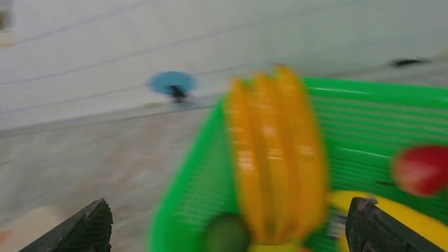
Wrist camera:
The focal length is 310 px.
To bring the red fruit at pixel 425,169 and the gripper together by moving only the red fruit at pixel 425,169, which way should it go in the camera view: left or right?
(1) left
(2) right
1
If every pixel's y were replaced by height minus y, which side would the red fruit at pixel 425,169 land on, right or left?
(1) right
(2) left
1
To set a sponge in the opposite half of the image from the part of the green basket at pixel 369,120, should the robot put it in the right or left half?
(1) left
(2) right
1
